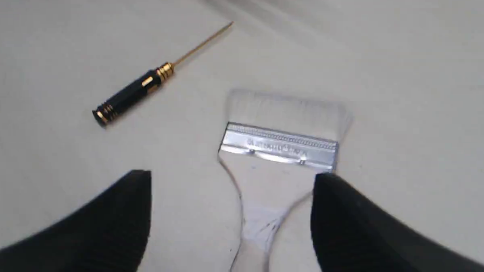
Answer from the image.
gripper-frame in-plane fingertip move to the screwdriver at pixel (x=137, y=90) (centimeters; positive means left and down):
+8.6, +3.0
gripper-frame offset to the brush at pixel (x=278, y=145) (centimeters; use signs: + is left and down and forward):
-4.0, +6.3, +17.0
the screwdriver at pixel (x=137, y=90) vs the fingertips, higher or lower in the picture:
higher
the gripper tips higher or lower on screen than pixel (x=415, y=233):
higher
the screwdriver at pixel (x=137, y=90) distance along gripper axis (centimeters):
21.6
